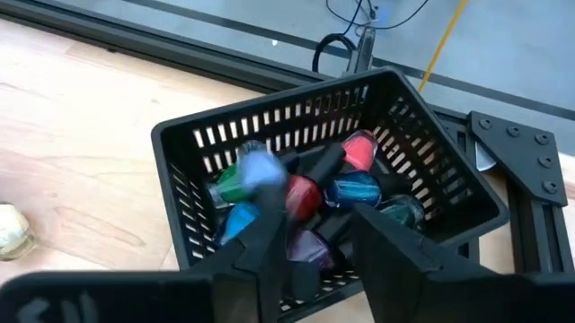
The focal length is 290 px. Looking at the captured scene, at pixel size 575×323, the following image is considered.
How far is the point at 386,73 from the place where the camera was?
0.599ft

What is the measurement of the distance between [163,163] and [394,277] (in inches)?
4.60

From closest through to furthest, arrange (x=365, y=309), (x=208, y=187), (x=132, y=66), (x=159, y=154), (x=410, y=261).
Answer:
(x=410, y=261) < (x=159, y=154) < (x=365, y=309) < (x=208, y=187) < (x=132, y=66)

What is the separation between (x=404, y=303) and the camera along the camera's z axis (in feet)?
0.217

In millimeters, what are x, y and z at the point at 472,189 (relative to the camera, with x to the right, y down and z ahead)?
(99, 14, 156)

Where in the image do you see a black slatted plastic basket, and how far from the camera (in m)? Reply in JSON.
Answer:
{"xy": [432, 161], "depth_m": 0.175}

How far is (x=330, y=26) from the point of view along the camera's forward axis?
1652mm

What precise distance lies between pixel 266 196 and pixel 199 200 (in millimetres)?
45

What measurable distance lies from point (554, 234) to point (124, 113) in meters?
0.306

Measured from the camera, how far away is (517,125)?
215mm

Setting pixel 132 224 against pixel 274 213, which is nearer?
pixel 274 213

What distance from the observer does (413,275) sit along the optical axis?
6.2 centimetres

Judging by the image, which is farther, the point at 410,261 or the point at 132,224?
the point at 132,224

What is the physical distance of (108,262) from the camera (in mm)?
168

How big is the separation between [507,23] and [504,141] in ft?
7.133

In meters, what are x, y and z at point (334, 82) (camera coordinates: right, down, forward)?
(0.028, -0.049, 0.176)

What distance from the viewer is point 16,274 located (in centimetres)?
16.2

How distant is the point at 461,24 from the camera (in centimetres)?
175.3
